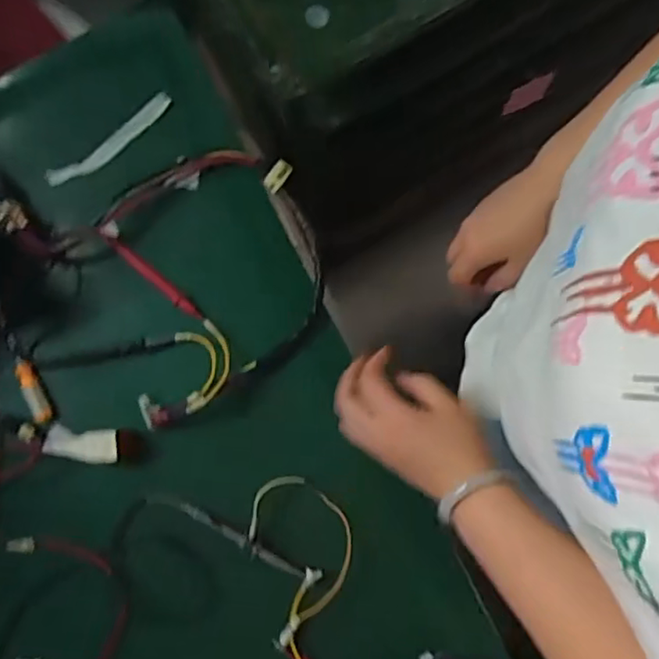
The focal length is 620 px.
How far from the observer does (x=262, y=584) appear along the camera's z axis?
0.580m

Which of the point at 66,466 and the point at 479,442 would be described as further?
the point at 66,466

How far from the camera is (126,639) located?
0.576 meters

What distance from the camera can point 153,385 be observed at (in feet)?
1.908

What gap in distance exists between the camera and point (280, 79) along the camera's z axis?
56.5 centimetres

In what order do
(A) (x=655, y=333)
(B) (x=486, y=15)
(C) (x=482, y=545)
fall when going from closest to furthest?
(A) (x=655, y=333), (C) (x=482, y=545), (B) (x=486, y=15)

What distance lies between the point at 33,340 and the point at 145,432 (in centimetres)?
14.2

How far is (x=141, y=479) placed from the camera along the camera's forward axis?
1.866 ft

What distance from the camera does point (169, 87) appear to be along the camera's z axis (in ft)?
2.029

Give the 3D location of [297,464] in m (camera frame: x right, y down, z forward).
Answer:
(-0.030, 0.124, 0.572)

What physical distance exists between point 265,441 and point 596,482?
0.363 m

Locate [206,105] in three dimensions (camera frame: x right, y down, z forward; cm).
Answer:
(-12.4, -22.6, 62.8)

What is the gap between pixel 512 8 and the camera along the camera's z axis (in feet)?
2.091

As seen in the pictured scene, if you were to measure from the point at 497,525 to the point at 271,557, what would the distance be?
0.231m

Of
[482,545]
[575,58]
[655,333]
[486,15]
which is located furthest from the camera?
[575,58]

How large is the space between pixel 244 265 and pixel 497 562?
344 millimetres

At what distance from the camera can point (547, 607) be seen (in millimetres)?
394

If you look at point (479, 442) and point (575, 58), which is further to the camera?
point (575, 58)

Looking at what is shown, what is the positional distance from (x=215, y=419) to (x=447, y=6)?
0.436 m

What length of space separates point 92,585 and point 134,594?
3.9cm

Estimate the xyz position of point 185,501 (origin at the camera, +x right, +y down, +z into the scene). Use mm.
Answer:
(-133, 159, 574)

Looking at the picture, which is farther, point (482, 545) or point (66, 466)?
point (66, 466)

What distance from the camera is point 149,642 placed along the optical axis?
1.897 ft
